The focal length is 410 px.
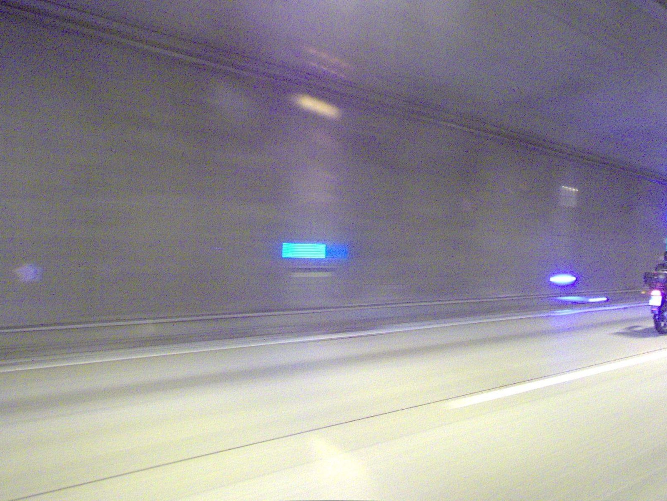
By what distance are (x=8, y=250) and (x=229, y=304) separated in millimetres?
3661

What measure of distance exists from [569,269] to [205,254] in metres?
13.2

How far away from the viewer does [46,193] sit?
260 inches

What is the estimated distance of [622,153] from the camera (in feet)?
49.7

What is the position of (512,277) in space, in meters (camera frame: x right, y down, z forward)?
(5.75, 0.85, 13.14)

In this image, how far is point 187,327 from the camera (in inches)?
293

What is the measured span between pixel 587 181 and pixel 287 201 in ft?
40.3

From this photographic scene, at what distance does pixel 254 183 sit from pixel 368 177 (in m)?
2.91

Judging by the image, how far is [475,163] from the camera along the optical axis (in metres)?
12.0

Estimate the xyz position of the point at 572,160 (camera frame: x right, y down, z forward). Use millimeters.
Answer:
(8550, -3102, 14676)

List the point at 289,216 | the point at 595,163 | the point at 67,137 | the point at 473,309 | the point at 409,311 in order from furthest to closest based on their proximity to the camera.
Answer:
1. the point at 595,163
2. the point at 473,309
3. the point at 409,311
4. the point at 289,216
5. the point at 67,137

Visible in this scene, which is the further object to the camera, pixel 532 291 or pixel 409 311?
pixel 532 291

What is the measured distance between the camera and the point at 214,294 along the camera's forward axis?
26.4ft

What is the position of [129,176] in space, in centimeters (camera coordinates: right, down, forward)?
(-356, -124, 718)

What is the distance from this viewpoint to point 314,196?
9.19 m

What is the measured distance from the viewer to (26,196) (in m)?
6.45

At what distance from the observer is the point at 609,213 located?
16248 mm

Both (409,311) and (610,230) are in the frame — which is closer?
(409,311)

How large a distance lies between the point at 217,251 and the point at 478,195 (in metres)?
7.80

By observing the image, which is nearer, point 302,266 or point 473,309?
point 302,266

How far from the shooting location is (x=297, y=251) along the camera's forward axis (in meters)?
8.97

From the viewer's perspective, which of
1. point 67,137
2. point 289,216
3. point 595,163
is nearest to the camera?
point 67,137

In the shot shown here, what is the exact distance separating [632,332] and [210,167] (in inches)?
345
